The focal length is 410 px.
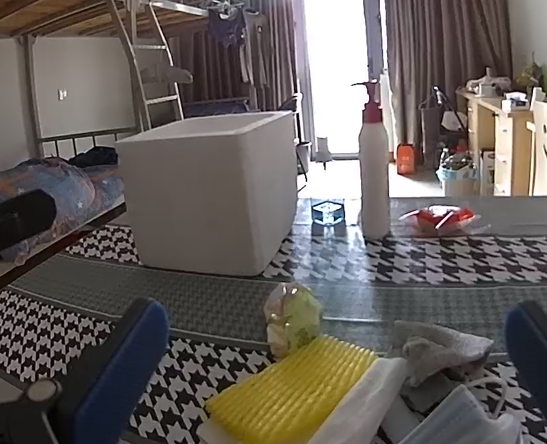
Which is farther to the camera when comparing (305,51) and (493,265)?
(305,51)

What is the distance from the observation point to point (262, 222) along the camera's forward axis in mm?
440

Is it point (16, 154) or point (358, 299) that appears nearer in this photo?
point (358, 299)

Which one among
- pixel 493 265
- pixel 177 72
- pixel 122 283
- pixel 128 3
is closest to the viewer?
pixel 493 265

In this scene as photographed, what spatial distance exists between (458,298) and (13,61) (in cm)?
286.9

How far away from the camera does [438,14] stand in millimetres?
3210

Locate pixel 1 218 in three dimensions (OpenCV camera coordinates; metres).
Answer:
(-0.109, 0.001, 0.136)

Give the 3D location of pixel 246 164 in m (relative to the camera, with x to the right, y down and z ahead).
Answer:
(-0.028, -0.058, 0.407)

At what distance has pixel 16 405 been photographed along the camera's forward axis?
2.57 inches

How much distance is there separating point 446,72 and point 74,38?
10.746 feet

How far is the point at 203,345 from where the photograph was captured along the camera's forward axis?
34.5 centimetres

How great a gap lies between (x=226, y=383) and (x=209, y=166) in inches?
8.63

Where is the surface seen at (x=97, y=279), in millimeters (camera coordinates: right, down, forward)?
(-225, 76, 483)

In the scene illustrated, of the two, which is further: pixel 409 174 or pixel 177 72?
pixel 409 174

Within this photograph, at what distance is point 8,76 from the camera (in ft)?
7.075

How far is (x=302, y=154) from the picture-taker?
3.592m

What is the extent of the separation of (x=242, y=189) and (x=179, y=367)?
0.189 metres

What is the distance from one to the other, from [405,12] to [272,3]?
1.303 metres

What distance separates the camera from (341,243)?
0.514 meters

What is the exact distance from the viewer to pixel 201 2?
2834mm

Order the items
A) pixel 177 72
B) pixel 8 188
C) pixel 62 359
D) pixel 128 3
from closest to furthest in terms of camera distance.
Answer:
pixel 62 359 → pixel 8 188 → pixel 128 3 → pixel 177 72

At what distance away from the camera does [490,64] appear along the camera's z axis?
3196 mm

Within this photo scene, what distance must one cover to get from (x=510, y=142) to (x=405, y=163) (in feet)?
5.774
